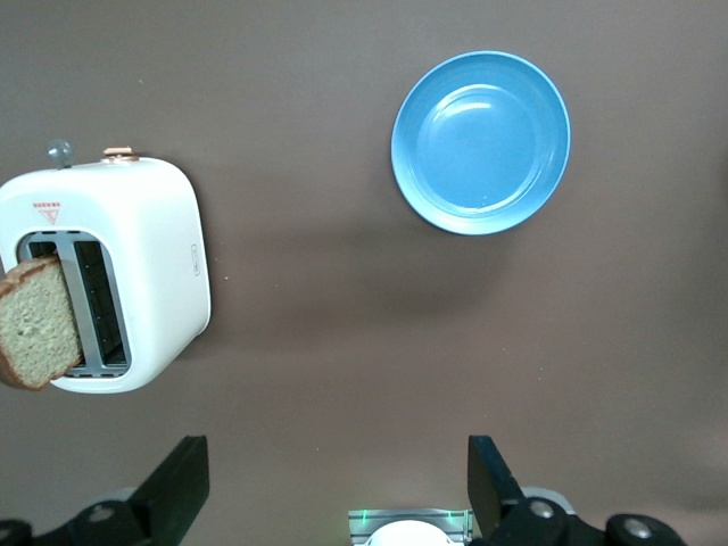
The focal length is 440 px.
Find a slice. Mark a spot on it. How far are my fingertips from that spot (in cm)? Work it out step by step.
Where the fingertips would meet: at (340, 444), depth ≈ 16.4 cm
Slice: at (39, 334), depth ≈ 38.6 cm
Ahead = object depth - fingertip depth = 38.6 - 16.4 = 22.2 cm
Right of the fingertips ≈ -28.0 cm
Down from the fingertips ≈ -1.2 cm
Straight-line distance = √(ahead² + right² + down²) = √(22.2² + (-28.0)² + (-1.2)²) = 35.8 cm
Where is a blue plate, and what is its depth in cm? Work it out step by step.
Position in the image: (481, 137)
Edge pixels: (480, 51), (480, 233)
Size in the image = 233 - 51 = 182 px
Real size ≈ 19.7 cm
Depth = focal length · real size / size in the image = 440 · 19.7 / 182 = 47.6 cm
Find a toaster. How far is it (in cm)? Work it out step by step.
Position in the image: (117, 216)
Edge pixels: (79, 165), (144, 384)
Size in the image = √((144 - 79)² + (384 - 165)²) = 228 px
Real size ≈ 21.7 cm
Depth = focal length · real size / size in the image = 440 · 21.7 / 228 = 41.9 cm
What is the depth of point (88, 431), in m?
0.655
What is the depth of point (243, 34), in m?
0.482
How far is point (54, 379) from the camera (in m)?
0.403
